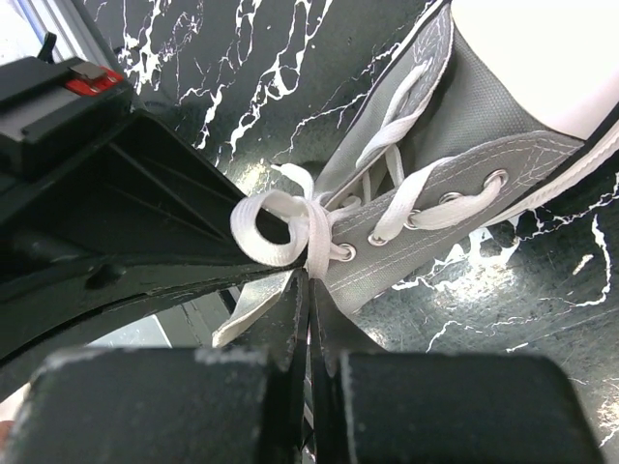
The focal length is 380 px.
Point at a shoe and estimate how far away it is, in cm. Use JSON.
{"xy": [490, 113], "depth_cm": 13.1}
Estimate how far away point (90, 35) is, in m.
0.385
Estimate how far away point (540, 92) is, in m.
0.121
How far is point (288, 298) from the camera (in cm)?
11.7
